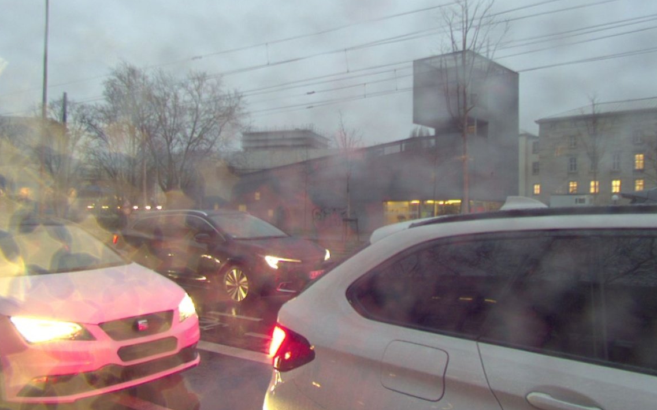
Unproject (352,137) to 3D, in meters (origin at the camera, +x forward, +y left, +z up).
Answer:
(26.16, -1.06, 2.98)

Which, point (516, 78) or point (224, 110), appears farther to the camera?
point (224, 110)

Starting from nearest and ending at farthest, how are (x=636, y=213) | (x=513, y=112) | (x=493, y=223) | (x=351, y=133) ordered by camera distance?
(x=636, y=213), (x=493, y=223), (x=351, y=133), (x=513, y=112)

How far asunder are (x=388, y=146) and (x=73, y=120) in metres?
45.4

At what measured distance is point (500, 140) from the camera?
155 feet

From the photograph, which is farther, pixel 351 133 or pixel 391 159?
pixel 391 159

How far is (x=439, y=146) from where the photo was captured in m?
44.2

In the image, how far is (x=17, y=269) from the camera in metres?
5.74

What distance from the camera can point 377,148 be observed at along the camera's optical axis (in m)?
47.9

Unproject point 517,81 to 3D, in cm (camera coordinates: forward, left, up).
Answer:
(4997, -1605, 1022)

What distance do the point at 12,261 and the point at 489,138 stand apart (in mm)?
42644

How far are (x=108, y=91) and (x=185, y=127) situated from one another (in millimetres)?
11224

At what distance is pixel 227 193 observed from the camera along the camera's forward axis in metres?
59.9

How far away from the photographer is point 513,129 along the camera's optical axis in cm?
4917

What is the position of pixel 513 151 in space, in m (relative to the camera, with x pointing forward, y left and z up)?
(49.16, -15.48, 4.41)

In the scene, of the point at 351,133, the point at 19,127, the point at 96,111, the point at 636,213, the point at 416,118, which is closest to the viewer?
the point at 636,213

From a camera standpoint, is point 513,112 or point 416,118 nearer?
point 416,118

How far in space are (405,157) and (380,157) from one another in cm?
235

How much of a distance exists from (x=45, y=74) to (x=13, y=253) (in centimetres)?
1474

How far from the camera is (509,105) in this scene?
4861cm

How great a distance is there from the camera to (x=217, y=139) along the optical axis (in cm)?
7665

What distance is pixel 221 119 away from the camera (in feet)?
248

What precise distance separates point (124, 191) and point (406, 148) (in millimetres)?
31212
